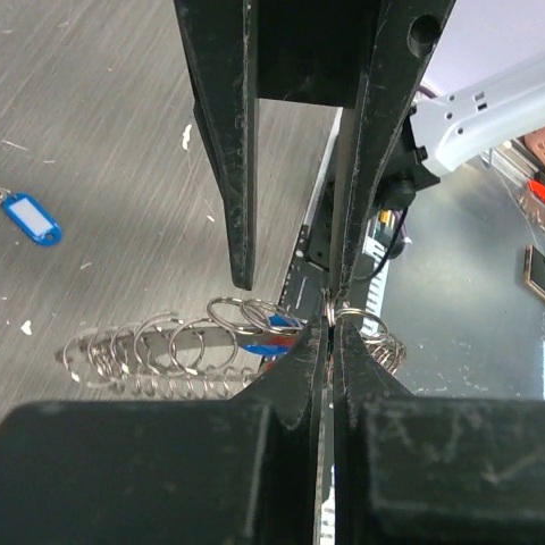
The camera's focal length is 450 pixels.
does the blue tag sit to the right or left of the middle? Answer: left
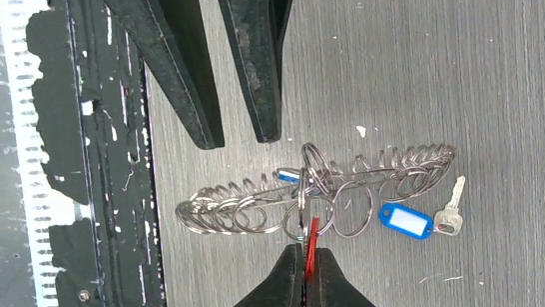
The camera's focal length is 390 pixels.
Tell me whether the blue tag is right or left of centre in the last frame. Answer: right
